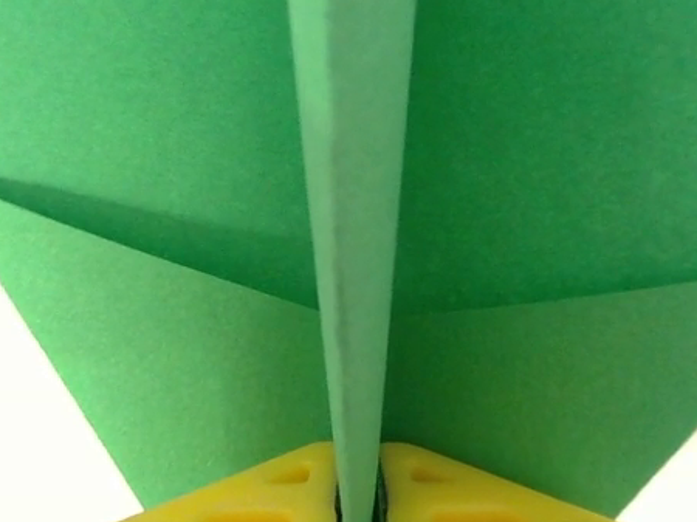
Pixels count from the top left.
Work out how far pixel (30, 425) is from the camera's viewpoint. 0.119 m.
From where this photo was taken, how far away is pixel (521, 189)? 0.074 m.
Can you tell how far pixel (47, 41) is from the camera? 0.076 m.
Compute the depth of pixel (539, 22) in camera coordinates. 0.070 m.
